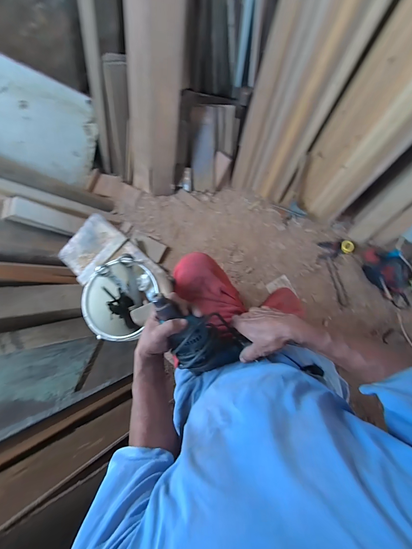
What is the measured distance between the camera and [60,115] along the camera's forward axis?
44.17 inches

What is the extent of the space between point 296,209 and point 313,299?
0.49m

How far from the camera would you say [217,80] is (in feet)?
4.34

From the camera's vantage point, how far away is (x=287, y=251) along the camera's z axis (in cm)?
134.8

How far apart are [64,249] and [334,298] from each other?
125.3cm

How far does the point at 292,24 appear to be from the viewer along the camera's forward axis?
30.20 inches

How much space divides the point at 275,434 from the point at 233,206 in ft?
4.18

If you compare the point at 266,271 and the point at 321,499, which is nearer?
the point at 321,499

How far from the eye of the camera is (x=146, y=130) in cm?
112.0

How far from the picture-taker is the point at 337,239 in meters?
1.26

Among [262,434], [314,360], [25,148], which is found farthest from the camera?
[25,148]

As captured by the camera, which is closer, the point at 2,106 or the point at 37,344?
the point at 37,344

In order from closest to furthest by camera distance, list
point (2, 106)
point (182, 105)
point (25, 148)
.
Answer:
point (2, 106), point (25, 148), point (182, 105)

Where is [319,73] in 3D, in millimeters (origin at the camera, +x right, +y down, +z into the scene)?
(388, -681, 822)

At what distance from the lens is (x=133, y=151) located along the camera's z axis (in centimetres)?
126.9

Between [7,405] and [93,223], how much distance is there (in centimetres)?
53.4

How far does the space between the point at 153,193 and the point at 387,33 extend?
3.515 ft

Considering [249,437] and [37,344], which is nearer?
[249,437]

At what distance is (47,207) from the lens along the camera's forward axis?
3.343 feet

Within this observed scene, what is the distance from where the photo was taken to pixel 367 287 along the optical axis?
4.012 feet

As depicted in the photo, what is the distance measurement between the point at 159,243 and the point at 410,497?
1.29 metres

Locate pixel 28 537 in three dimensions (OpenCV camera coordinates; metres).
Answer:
(-0.376, 0.560, 0.491)

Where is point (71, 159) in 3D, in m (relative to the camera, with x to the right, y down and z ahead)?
(-0.684, -0.585, 1.241)
